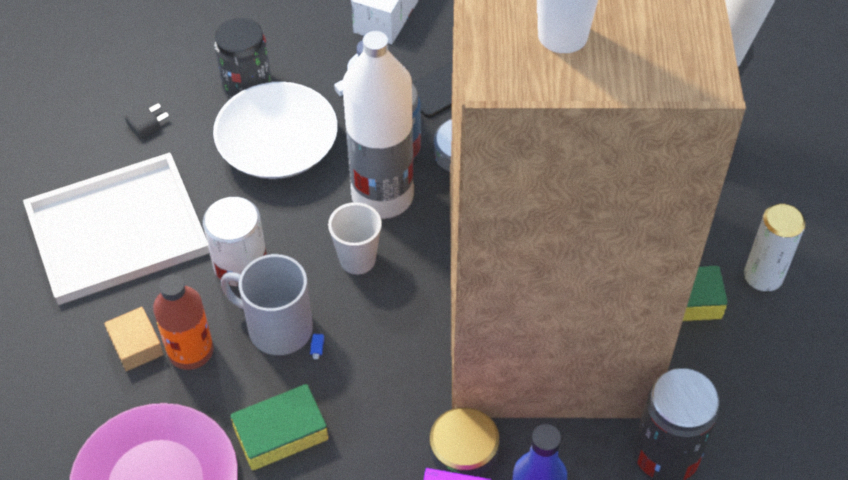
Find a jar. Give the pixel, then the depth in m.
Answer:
(241, 56), 1.887 m

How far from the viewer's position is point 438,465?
5.273 ft

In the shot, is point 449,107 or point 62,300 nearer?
point 62,300

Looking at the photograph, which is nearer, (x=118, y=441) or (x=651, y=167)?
(x=651, y=167)

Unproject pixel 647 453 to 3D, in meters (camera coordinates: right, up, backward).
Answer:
(0.267, -0.255, -1.566)

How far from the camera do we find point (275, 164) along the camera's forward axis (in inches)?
74.56

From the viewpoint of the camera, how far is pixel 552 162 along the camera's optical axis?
4.070ft

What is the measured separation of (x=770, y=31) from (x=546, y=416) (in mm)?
780

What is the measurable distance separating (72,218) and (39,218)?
4.6 centimetres

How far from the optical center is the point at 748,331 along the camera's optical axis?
173.2 cm

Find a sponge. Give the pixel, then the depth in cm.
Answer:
[279,426], 161.2 cm

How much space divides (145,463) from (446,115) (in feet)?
2.243

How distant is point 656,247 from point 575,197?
0.125 m

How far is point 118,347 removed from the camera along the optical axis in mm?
1685

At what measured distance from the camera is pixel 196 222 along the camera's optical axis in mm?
1815

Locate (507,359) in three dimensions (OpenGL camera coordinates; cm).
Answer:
(9.8, -14.1, -154.1)

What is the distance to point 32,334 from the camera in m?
1.733

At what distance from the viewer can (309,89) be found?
1.923 metres

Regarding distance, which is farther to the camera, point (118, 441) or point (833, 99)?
point (833, 99)
